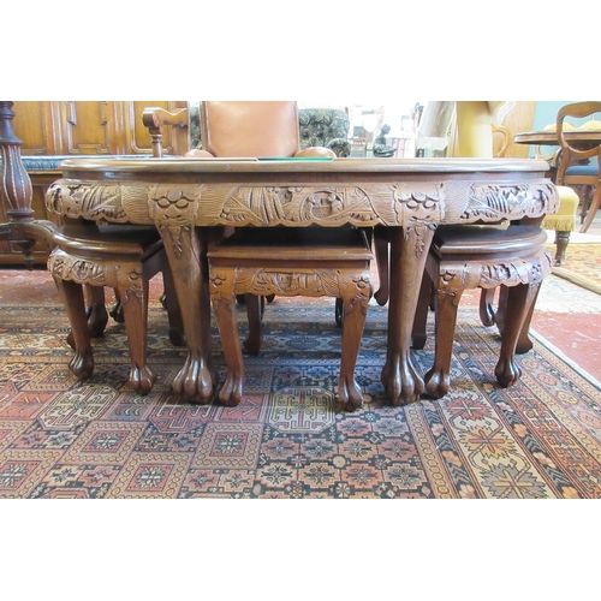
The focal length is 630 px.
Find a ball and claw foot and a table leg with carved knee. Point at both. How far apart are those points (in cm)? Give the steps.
Ball and claw foot: pixel (195, 381), depth ≈ 145.4 cm
Table leg with carved knee: pixel (404, 313), depth ≈ 139.9 cm
Difference in the image plane ≈ 50.1 cm
Depth difference = 145.4 - 139.9 = 5.5 cm
Distance = sqrt(difference in the image plane^2 + depth difference^2) = sqrt(50.1^2 + 5.5^2) = 50.4 cm
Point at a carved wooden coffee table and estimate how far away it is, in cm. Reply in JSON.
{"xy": [302, 206], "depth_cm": 128.9}
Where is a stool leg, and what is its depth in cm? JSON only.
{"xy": [351, 341], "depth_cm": 138.7}
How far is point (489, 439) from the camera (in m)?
1.34
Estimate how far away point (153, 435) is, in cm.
134.9
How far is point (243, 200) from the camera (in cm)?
129.4
